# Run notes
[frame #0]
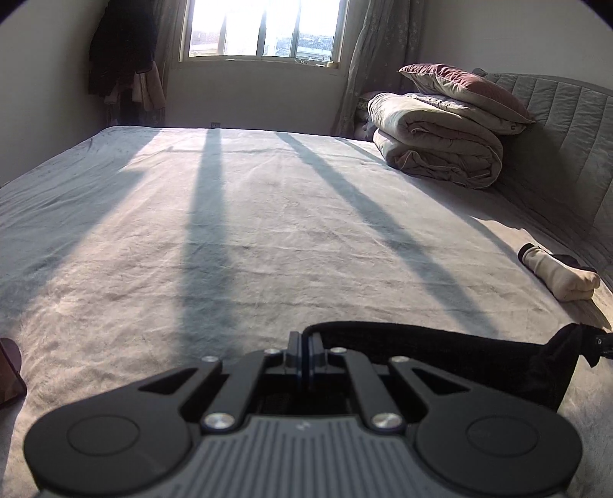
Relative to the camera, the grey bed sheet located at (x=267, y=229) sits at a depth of 19 inches.
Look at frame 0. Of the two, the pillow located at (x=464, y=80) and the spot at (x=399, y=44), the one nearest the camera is the pillow located at (x=464, y=80).
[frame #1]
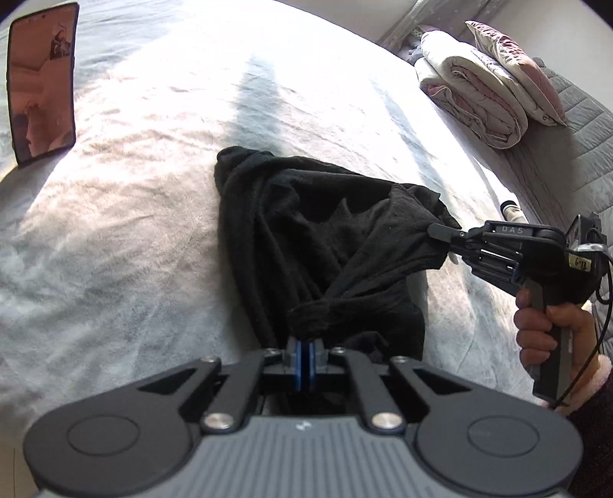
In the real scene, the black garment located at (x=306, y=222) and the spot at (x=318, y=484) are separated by 9 inches, point to point.
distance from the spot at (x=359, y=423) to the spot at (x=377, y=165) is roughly 16 inches
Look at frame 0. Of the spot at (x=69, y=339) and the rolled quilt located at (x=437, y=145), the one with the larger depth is the rolled quilt located at (x=437, y=145).
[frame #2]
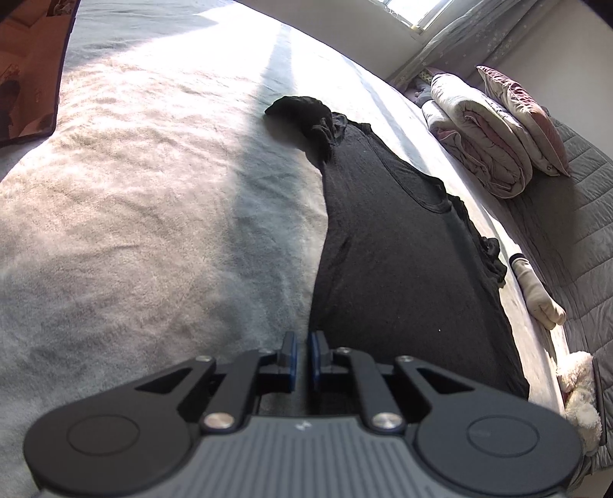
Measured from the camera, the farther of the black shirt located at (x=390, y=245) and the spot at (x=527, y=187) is the spot at (x=527, y=187).
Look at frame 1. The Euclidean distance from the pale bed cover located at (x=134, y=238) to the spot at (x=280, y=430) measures 8 inches.
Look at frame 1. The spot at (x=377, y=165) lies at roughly 16 inches from the camera.
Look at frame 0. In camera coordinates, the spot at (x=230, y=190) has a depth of 24 inches.
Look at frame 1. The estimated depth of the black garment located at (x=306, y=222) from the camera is 10 inches.
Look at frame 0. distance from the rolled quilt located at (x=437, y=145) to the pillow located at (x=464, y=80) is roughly 12 inches
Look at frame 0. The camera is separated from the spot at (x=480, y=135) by 35 inches.
